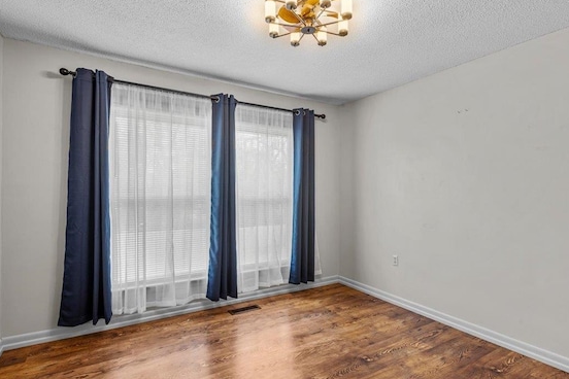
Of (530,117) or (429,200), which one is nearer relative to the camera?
(530,117)

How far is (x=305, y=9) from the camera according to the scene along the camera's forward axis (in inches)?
77.5

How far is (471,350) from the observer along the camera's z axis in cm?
247

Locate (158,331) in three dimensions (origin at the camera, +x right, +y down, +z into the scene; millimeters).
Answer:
(-1109, 1249, 2862)

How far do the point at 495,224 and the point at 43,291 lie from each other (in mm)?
3721

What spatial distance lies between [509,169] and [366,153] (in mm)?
1664

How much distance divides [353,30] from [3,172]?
2.84 metres

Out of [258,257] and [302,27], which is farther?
[258,257]

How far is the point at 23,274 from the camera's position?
2563 mm

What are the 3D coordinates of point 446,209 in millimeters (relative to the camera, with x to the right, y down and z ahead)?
(1557, 192, 3007)

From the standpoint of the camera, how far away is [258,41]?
99.3 inches

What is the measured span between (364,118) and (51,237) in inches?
135

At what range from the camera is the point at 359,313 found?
3.22 metres

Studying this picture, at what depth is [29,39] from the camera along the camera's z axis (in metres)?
2.55

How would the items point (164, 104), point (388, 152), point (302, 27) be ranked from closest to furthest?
point (302, 27), point (164, 104), point (388, 152)

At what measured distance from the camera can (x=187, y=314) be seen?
322 cm

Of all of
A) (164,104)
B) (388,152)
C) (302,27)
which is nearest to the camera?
(302,27)

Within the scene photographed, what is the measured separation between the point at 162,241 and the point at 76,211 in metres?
0.74

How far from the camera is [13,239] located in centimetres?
253

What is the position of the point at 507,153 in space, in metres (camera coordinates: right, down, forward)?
(1.81, -0.29, 2.53)

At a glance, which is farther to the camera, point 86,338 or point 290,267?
point 290,267

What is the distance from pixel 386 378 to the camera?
211cm

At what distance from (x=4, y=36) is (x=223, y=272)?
8.66 feet
